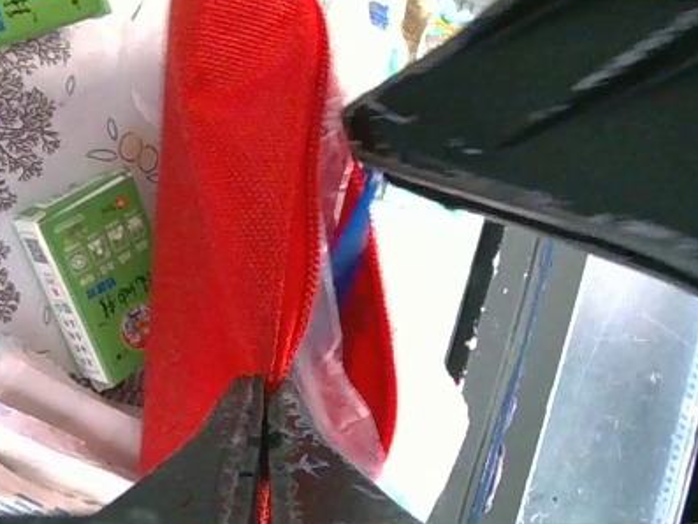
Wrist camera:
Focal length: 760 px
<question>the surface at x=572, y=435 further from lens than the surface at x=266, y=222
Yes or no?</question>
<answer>Yes</answer>
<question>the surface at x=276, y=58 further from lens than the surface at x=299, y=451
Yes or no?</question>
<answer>Yes</answer>
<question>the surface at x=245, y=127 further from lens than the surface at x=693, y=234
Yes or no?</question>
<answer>Yes</answer>
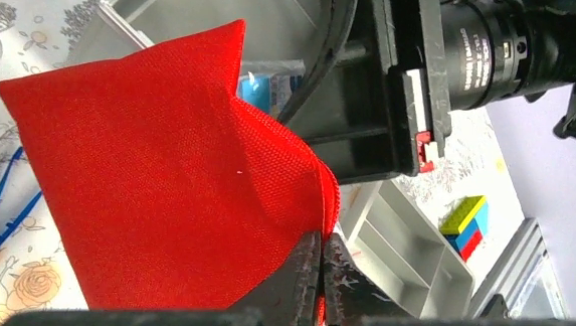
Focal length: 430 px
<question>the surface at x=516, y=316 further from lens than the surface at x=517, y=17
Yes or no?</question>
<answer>Yes</answer>
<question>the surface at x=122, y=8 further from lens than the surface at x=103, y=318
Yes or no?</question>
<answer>Yes</answer>
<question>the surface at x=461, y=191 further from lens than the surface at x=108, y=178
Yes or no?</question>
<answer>Yes</answer>
